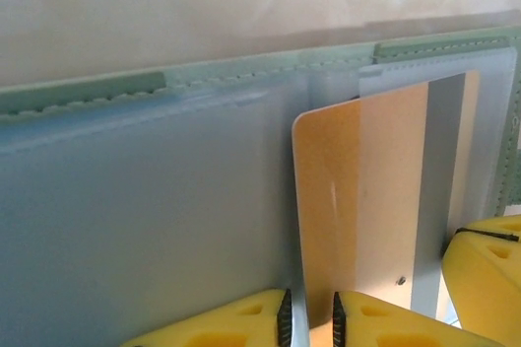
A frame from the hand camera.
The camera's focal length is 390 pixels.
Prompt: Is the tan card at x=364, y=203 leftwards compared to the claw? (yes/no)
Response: No

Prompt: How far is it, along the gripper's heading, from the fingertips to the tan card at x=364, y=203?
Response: 8 millimetres

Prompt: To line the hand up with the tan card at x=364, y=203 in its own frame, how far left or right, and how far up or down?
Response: 12 millimetres to the right / 25 millimetres up

